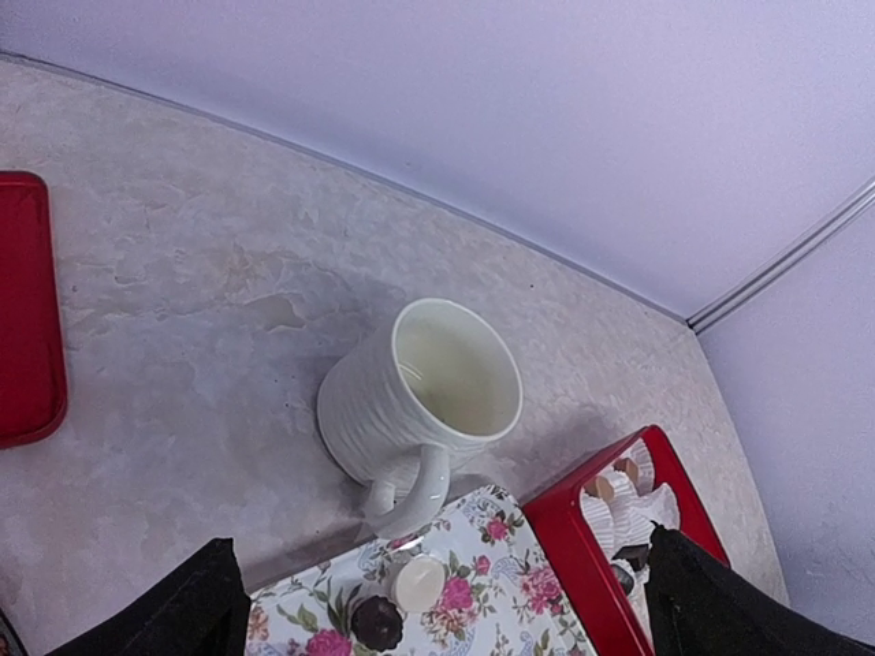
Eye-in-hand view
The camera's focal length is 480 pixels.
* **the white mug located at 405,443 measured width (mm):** 85
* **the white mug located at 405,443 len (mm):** 124
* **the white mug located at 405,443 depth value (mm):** 241
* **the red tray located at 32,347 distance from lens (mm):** 193
